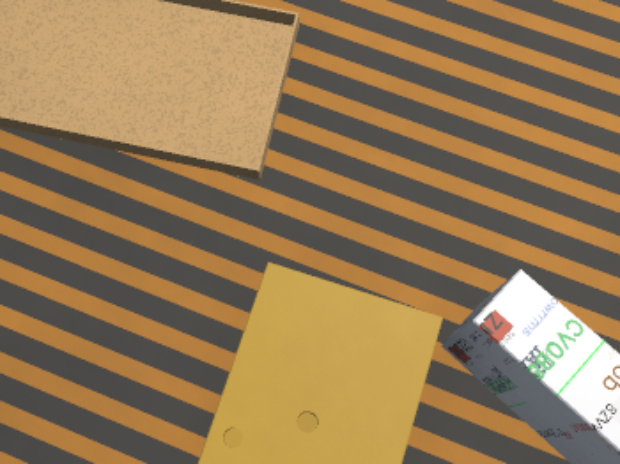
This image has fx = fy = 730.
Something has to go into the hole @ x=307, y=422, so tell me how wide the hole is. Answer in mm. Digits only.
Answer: 10
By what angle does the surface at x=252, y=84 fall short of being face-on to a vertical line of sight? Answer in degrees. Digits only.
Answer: 0
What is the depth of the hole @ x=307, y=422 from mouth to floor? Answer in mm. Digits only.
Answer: 9
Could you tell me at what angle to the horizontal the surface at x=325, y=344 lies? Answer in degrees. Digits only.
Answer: 0
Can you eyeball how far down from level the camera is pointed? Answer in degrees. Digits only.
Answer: 72
